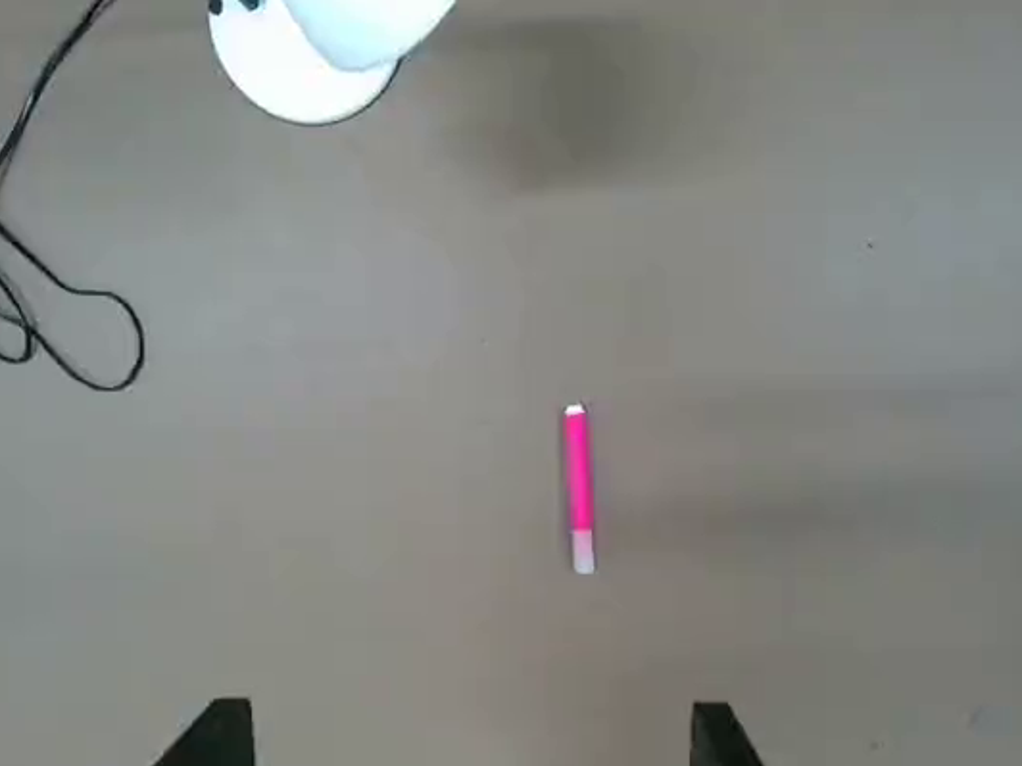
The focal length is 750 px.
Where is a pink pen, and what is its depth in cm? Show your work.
Pixel: (577, 486)
Edge pixels: (575, 406), (583, 572)
Span in the image = sqrt((583 - 575)^2 + (572 - 406)^2) = 166 px
Physical span: about 13.3 cm
Depth = focal length * physical span / span in the image = 750 * 13.3 / 166 = 60.1 cm
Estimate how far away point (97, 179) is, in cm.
56.1
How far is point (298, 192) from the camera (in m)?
0.560
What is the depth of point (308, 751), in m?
0.634
